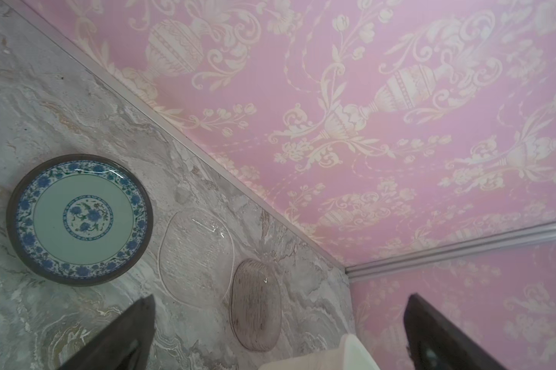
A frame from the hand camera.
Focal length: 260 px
The side offset from the fingertips to the teal patterned plate @ [79, 218] works out to 242 mm left.
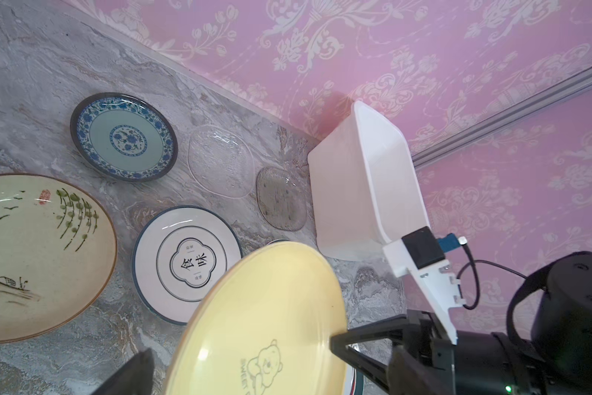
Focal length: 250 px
The side offset from the fingertips to the cream floral plate @ [8, 256] works out to 304 mm left.
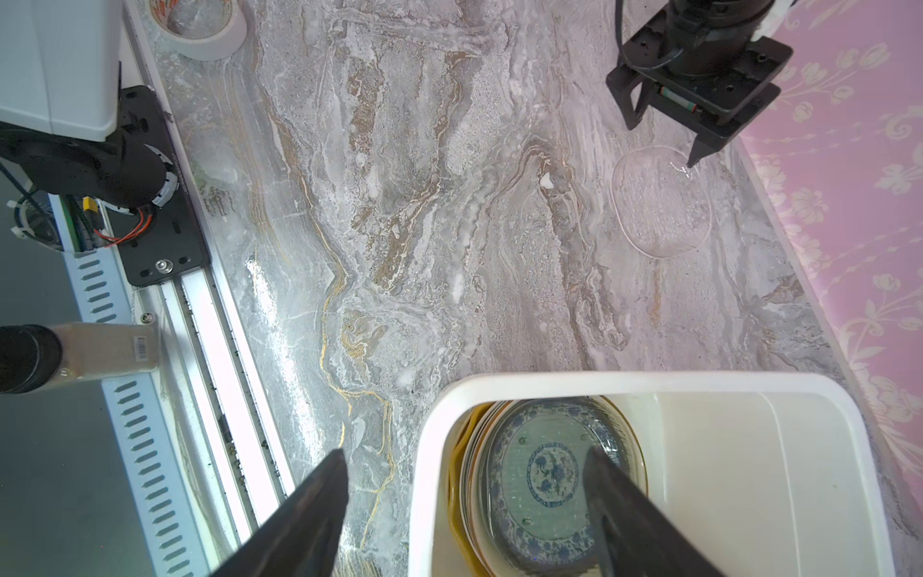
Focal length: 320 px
The side offset from the fingertips to the plastic bin @ [649, 382] works out to 123 mm right.
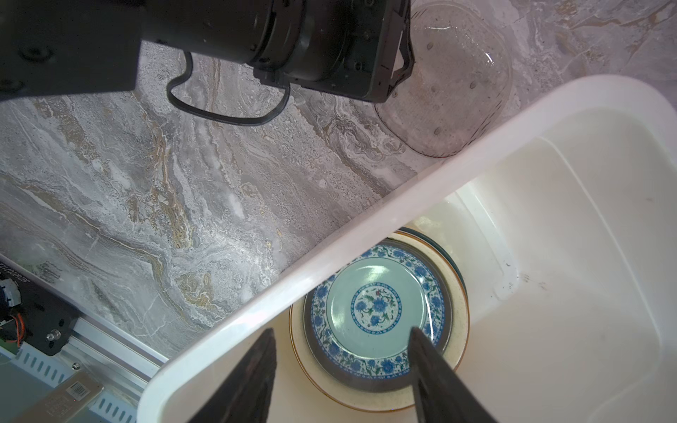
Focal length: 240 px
The side offset from the fingertips to the teal patterned plate @ [377, 306] works out to 41 mm right.
